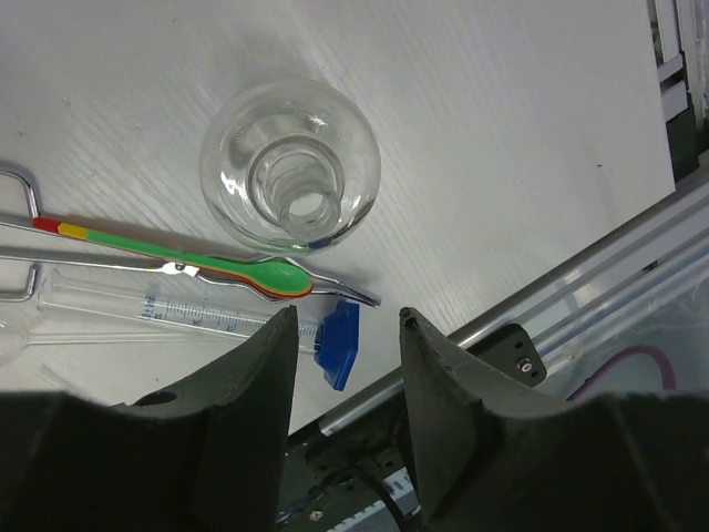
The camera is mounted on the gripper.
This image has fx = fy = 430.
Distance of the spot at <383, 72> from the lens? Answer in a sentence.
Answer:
Seen from the camera, the spot at <383, 72> lies at a depth of 217 millimetres.
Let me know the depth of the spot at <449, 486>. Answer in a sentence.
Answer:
Relative to the camera, the spot at <449, 486> sits at a depth of 76 millimetres.
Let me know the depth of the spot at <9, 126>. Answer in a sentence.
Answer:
The spot at <9, 126> sits 192 millimetres from the camera.
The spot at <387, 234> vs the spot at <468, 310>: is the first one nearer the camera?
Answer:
Yes.
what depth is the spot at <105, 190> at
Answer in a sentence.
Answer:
Measured from the camera, the spot at <105, 190> is 214 millimetres away.
